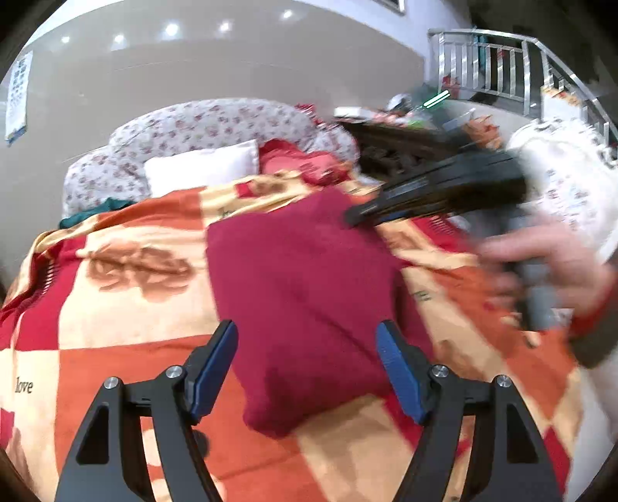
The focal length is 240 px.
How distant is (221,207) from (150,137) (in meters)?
0.536

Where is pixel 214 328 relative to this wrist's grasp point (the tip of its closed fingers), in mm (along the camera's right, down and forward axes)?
(-97, 37, 98)

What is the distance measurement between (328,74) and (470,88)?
1761 millimetres

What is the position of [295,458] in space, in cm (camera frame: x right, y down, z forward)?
(-0.9, 15.7, 13.9)

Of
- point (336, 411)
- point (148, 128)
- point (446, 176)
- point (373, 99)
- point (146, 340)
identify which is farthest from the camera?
point (373, 99)

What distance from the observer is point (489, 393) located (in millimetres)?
57

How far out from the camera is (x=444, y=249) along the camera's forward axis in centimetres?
52.0

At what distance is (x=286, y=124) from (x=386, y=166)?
1.968 ft

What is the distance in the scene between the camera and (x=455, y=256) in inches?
17.16

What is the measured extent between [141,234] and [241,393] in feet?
1.062

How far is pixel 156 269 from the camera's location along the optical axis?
28.8 cm

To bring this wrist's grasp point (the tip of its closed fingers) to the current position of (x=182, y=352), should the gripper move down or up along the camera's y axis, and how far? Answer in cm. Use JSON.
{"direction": "down", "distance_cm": 5.8}

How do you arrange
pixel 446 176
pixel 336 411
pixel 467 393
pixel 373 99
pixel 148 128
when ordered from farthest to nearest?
pixel 373 99
pixel 148 128
pixel 336 411
pixel 446 176
pixel 467 393

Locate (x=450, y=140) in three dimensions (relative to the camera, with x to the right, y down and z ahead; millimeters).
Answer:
(105, -88, 135)

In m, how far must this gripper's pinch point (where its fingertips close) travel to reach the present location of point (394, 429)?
0.144

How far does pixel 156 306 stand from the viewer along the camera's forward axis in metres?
0.224

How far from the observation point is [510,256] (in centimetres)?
12.7

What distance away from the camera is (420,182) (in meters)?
0.146

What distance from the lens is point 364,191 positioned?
0.834m

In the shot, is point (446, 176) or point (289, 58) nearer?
point (446, 176)

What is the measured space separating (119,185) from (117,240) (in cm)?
50.8

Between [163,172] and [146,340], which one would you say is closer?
[146,340]

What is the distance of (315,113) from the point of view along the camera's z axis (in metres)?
1.026

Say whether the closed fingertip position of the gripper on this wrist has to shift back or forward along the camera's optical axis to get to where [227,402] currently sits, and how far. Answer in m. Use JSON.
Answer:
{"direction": "forward", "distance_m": 0.042}

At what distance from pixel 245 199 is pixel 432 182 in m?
0.423

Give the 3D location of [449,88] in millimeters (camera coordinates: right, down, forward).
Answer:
(1366, -1655, 1521)
